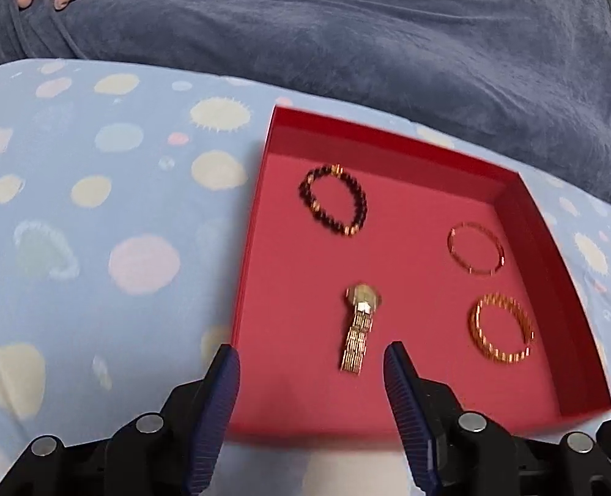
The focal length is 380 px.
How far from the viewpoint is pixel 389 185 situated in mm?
332

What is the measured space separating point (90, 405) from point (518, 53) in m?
1.318

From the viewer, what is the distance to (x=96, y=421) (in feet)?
0.517

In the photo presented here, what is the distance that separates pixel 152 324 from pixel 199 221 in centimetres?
8.5

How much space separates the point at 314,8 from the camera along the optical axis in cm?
81.0

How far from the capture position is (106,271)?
0.704 ft

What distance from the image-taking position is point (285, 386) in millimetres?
196

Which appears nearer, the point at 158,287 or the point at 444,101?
the point at 158,287

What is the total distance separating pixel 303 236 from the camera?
27.0 cm

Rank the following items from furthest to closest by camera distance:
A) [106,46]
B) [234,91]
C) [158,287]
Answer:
1. [106,46]
2. [234,91]
3. [158,287]

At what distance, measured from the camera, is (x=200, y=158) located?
30.2 centimetres

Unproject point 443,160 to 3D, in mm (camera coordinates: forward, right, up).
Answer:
(318, 124, 79)

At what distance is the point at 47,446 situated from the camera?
6.2cm

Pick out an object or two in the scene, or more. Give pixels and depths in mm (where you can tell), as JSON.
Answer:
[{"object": "thin gold bangle", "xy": [477, 247]}, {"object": "gold chain bracelet", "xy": [505, 329]}, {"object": "red tray", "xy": [548, 247], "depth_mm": 267}, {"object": "gold watch", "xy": [359, 329], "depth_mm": 223}, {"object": "dark bead bracelet", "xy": [334, 201]}]

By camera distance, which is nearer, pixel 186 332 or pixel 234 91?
pixel 186 332

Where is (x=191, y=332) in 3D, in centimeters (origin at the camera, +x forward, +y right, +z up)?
(20.5, -6.5, -4.8)

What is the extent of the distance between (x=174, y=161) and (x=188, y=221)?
0.231 ft

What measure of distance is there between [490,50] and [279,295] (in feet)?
3.653
